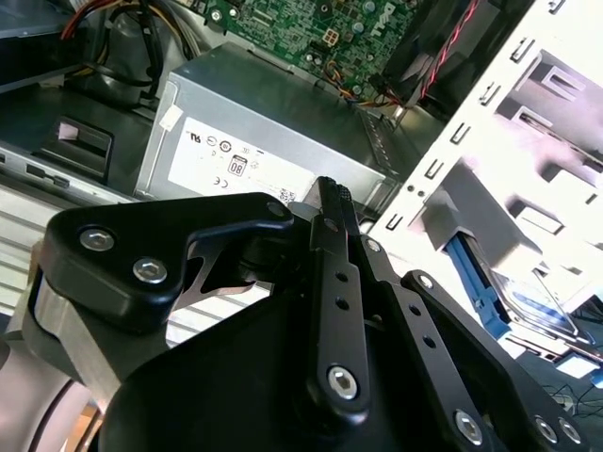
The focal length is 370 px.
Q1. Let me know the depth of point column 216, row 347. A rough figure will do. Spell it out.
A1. Sixty-nine millimetres

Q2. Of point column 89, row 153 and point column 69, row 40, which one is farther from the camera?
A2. Point column 69, row 40

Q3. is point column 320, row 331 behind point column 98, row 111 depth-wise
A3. Nope

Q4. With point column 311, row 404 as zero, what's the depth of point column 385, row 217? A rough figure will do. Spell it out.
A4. One hundred fifty-five millimetres

